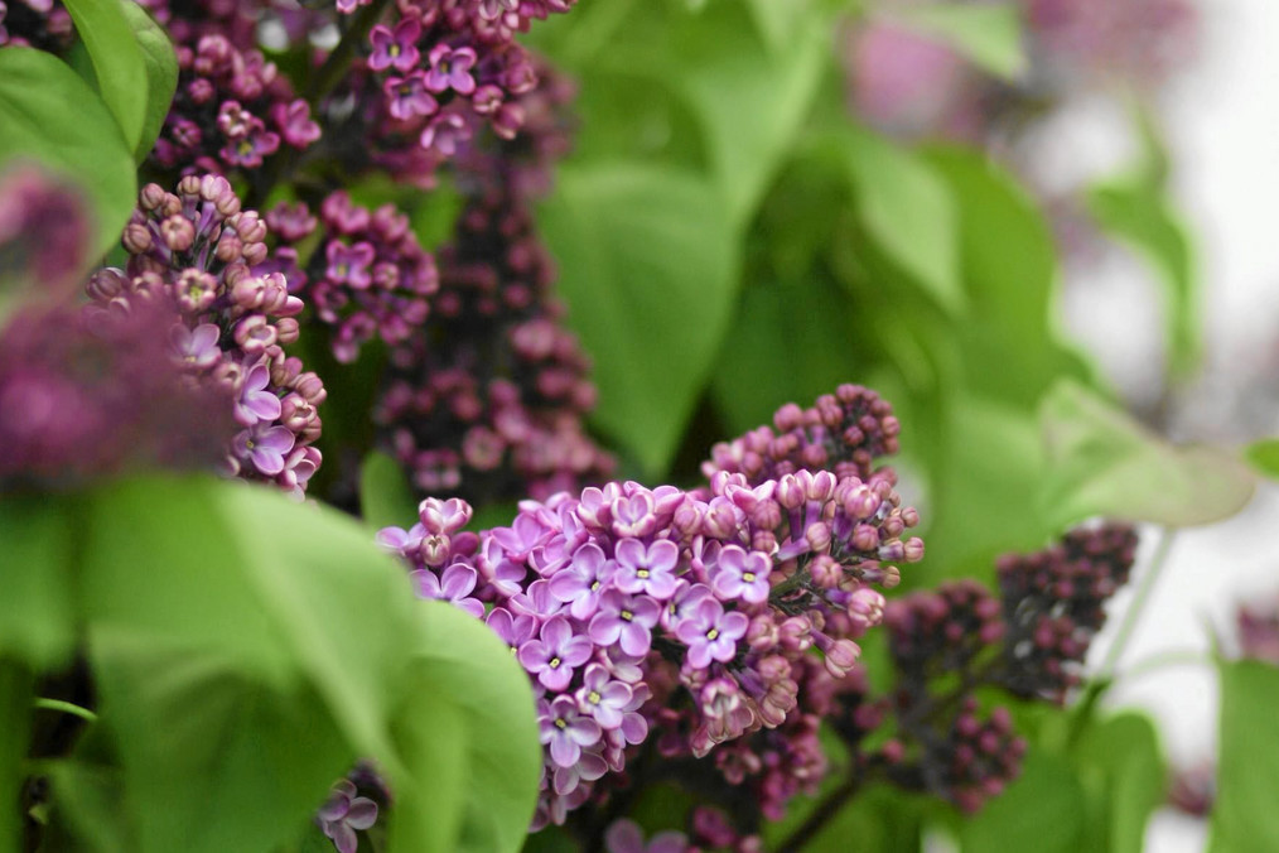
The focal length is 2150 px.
<question>The purple flower bunch in shade at <671, 608> is less than 20 in from camera, true? Yes or no?</question>
<answer>yes</answer>
<question>The green leaf at <643, 293> is less than 10 in from camera, true? Yes or no?</question>
<answer>no</answer>
<question>The spot at <728, 23> is less than 20 in from camera, true? Yes or no?</question>
<answer>no</answer>
<question>The spot at <96, 100> is less than 10 in from camera, true? Yes or no?</question>
<answer>no</answer>
